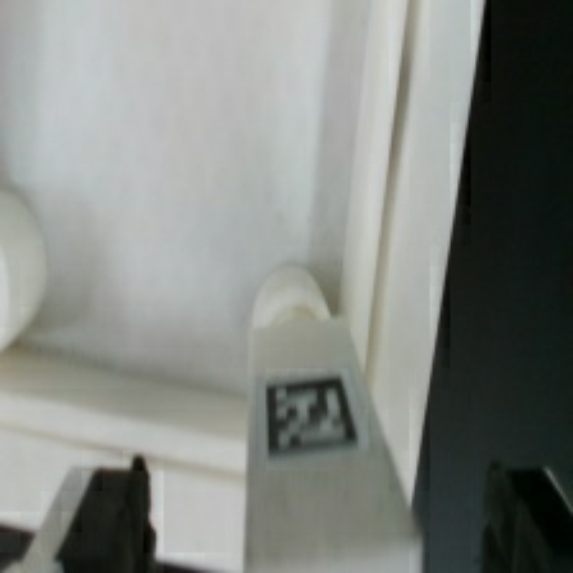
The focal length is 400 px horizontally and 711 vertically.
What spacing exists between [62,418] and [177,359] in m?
0.043

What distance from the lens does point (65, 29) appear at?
0.152m

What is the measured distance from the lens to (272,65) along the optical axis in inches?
6.24

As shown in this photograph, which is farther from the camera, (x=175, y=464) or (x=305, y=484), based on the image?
(x=175, y=464)

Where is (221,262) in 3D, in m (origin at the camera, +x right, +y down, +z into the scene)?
(-0.028, -0.005, 0.165)

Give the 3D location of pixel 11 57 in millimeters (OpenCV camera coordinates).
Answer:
(-105, -47, 151)

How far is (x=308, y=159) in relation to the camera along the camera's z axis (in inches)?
6.44

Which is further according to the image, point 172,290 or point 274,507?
point 172,290

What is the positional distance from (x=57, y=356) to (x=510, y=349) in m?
0.193

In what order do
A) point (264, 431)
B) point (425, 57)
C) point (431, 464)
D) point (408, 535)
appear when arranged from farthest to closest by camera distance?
1. point (431, 464)
2. point (425, 57)
3. point (264, 431)
4. point (408, 535)

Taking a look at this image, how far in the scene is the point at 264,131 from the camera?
0.529 ft

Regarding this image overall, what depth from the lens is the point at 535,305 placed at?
179mm

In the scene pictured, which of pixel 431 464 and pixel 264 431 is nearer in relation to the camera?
pixel 264 431

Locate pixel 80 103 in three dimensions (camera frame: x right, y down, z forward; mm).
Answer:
(-80, -38, 155)

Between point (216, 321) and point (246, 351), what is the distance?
15 mm

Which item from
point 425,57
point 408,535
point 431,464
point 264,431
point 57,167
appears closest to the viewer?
point 408,535

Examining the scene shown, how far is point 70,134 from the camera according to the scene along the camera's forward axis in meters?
0.156

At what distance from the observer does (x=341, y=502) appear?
0.259 feet

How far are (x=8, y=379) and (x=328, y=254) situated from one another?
12.3 cm

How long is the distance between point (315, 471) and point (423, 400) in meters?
0.076

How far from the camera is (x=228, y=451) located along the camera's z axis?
147 millimetres

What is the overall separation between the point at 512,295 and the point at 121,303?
166 mm

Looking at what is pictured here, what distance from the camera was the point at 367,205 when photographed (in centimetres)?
14.6
